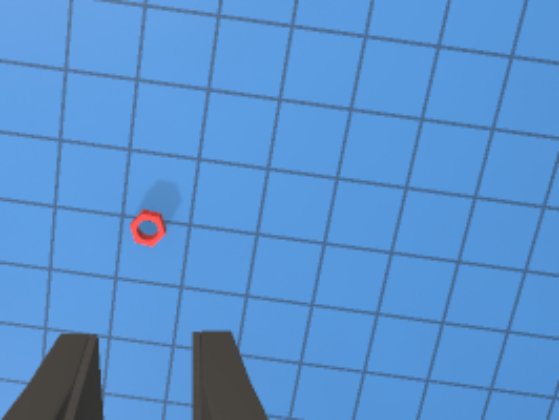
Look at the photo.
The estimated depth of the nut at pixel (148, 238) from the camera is 210mm.
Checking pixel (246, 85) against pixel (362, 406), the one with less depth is pixel (246, 85).
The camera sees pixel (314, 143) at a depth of 209mm.
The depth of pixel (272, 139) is 208mm.
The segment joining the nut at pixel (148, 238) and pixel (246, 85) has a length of 56mm.
